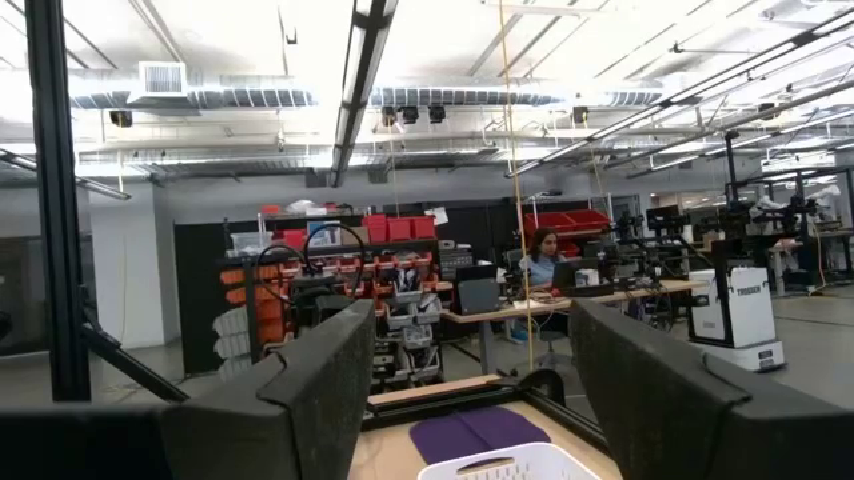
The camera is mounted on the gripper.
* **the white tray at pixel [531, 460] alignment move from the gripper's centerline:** 93 millimeters right, then 306 millimeters down.
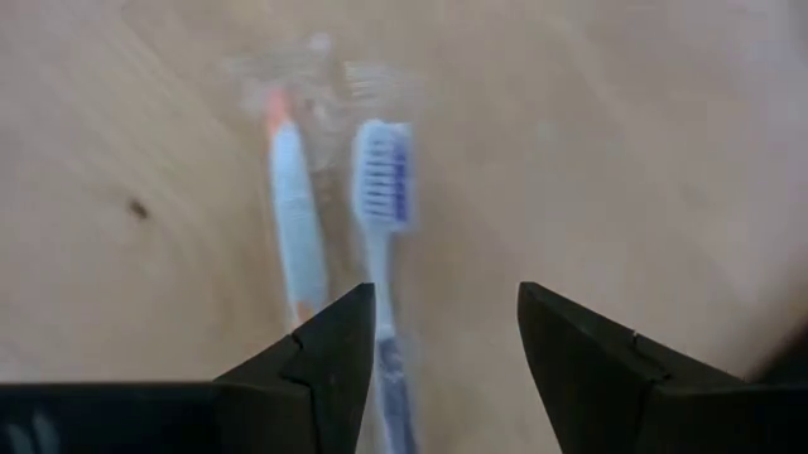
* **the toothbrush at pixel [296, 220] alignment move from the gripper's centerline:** 42 millimeters left, then 17 millimeters up.
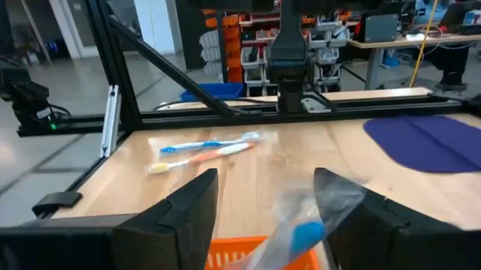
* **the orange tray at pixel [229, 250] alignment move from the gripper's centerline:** 21 millimeters left, then 103 millimeters down.
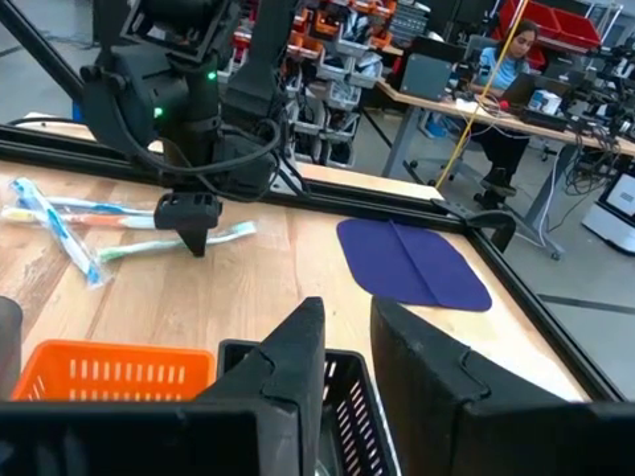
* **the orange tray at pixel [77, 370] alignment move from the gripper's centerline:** 160 millimeters left, then 123 millimeters down.
